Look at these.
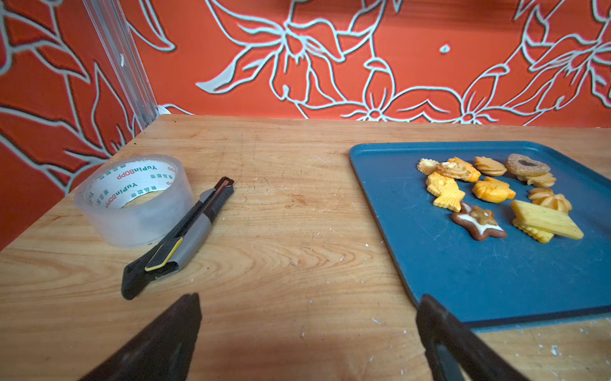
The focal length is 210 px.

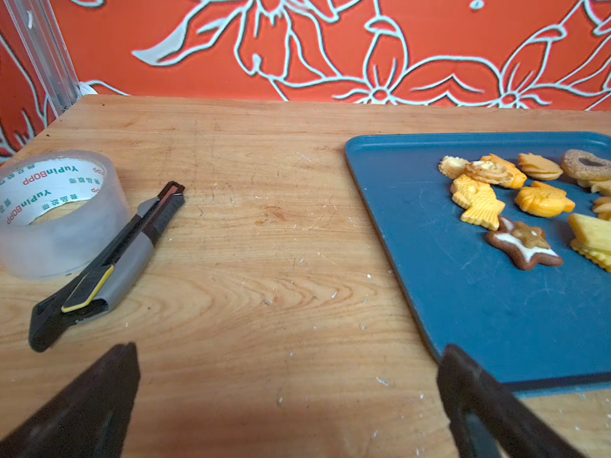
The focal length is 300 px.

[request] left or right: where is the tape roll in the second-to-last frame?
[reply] left
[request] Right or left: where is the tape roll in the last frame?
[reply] left
